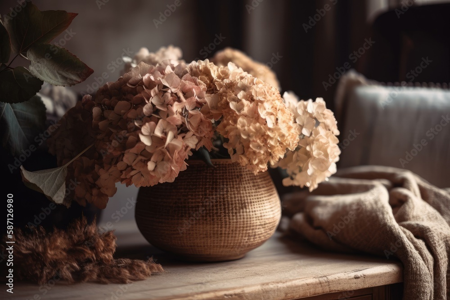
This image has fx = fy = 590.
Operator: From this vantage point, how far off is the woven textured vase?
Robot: around 94.8 cm
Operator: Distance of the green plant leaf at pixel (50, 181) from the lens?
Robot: around 87.8 cm
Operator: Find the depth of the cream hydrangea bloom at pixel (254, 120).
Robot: around 87.1 cm
